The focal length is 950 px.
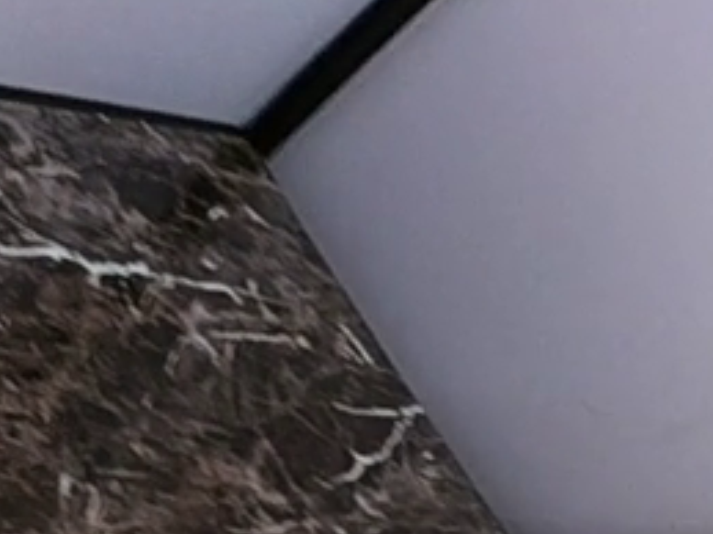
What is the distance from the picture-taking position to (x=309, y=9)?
81.9 centimetres

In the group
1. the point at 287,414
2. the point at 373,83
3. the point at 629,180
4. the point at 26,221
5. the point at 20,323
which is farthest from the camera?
the point at 373,83

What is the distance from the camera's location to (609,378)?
778 mm

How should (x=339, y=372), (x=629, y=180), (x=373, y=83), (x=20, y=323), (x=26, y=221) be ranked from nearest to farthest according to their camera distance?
(x=20, y=323) < (x=26, y=221) < (x=339, y=372) < (x=629, y=180) < (x=373, y=83)

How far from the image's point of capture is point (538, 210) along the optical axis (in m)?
0.814

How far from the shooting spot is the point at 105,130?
0.698m

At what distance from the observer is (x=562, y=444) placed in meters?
0.799

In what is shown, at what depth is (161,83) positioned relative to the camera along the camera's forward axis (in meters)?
0.780

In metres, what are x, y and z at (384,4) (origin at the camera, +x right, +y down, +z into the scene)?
(0.024, -0.245, 0.861)

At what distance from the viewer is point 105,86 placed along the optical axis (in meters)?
0.736

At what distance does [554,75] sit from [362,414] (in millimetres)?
341

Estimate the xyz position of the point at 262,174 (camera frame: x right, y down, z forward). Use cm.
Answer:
(-8.5, -8.3, 85.0)

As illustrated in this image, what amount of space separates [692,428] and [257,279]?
14.74 inches

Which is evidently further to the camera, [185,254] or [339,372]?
[339,372]

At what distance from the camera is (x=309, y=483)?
0.604 m

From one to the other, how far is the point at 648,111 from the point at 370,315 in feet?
1.053

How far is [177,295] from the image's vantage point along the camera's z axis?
629mm

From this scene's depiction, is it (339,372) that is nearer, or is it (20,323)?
(20,323)

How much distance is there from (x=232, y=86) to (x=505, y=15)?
10.10 inches

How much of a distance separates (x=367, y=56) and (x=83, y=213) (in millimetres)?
375

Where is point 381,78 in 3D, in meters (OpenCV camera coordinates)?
(0.023, -0.181, 0.898)

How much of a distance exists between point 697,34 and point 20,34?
535mm
